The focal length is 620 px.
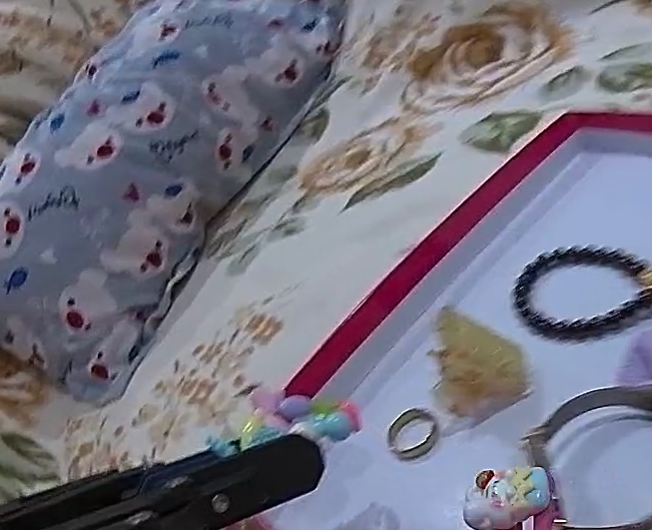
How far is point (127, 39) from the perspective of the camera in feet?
2.344

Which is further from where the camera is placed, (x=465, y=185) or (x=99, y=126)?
(x=99, y=126)

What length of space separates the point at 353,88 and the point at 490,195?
0.408m

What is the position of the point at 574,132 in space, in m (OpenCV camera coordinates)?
(0.144, -0.087, 0.349)

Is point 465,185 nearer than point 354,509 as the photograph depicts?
No

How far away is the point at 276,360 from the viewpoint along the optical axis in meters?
0.408

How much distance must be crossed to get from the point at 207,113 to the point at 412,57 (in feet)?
0.757

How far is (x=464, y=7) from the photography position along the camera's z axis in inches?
22.48

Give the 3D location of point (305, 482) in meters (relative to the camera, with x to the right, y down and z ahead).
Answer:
(-0.008, 0.064, 0.177)

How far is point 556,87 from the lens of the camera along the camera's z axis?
47.6cm

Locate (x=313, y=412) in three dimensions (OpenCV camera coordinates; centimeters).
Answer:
(-0.5, 4.9, 20.5)

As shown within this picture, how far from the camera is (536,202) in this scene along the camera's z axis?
336 millimetres

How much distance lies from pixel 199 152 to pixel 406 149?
24.6 centimetres

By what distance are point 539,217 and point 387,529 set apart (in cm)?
18.9

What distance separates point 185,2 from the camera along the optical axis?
0.756 m

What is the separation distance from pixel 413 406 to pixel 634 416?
101 millimetres

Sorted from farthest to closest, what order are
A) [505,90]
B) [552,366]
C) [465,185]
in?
[505,90]
[465,185]
[552,366]

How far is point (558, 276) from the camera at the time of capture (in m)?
0.277

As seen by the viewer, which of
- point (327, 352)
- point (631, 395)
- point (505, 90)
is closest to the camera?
point (631, 395)

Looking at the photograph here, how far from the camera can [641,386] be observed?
192 mm

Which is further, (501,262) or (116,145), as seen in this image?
(116,145)

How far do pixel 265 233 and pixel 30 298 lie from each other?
251 mm

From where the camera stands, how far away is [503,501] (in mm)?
121
